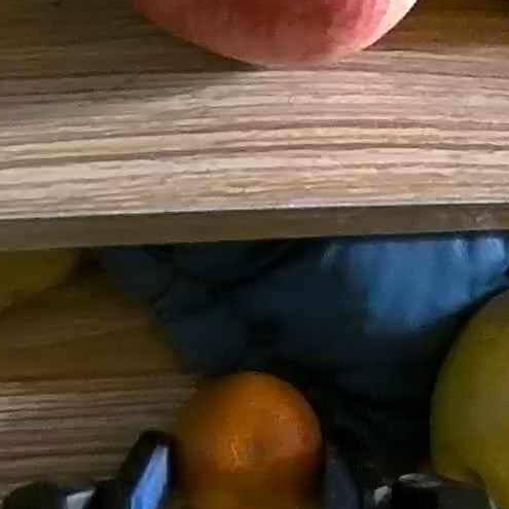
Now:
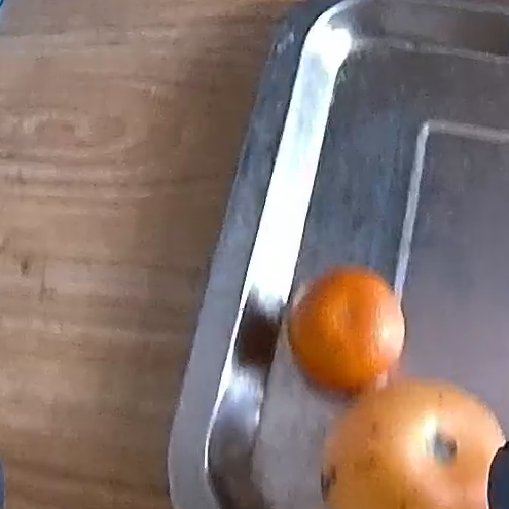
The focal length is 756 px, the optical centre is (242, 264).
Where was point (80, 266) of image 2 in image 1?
out of view
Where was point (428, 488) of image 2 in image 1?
out of view
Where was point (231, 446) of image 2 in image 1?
out of view
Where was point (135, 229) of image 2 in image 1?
out of view
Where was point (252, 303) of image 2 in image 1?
out of view
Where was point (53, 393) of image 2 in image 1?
out of view
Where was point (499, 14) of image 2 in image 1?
out of view
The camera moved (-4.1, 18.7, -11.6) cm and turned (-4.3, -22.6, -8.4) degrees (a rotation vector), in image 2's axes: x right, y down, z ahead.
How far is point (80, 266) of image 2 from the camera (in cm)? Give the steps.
In image 1: out of view, so can't triangulate
Estimated depth ≈ 23.2 cm
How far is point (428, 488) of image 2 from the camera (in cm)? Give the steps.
In image 1: out of view, so can't triangulate
Estimated depth ≈ 15.5 cm
